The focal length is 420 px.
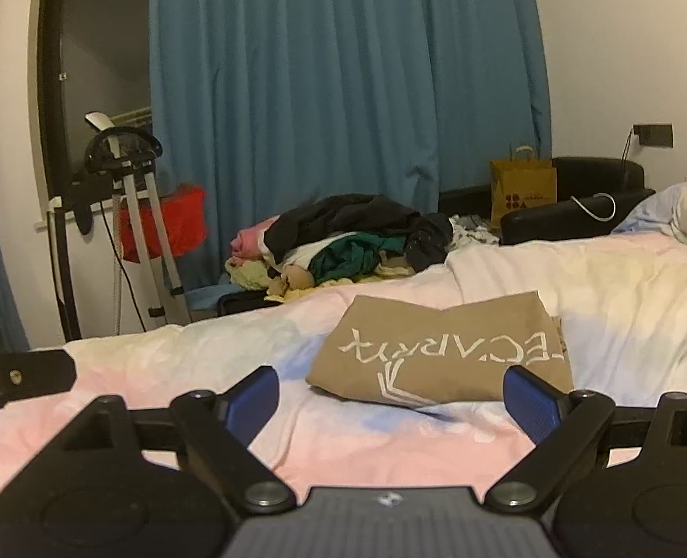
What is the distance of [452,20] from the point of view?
5.182 feet

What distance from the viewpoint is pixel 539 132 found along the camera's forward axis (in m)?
1.800

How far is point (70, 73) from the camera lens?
1509mm

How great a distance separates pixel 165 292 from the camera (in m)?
1.238

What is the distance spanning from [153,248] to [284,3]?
1073 millimetres

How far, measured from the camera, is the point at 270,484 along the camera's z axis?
6.1cm

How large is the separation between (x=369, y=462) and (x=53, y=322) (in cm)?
191.3

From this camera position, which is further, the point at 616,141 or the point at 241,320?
the point at 616,141

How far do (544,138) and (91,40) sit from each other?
7.357 feet

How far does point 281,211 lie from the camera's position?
167.4 cm

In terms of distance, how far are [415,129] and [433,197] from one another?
292 mm

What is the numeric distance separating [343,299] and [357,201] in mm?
724

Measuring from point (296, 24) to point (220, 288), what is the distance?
107.2cm

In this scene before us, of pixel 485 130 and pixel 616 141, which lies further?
pixel 485 130

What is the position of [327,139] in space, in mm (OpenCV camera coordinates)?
(-71, -557, 1635)

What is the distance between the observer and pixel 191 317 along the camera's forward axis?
4.534 ft

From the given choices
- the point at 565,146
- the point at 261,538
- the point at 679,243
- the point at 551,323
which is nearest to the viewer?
the point at 261,538

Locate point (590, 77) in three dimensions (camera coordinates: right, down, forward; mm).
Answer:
(1033, -868, 1433)

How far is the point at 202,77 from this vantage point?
144.0 cm

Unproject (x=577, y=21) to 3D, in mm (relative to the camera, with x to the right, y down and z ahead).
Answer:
(986, -1129, 1382)

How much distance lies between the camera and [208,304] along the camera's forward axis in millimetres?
1403

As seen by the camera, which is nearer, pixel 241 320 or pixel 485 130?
pixel 241 320

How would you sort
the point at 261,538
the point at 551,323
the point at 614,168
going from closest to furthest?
the point at 261,538 → the point at 551,323 → the point at 614,168
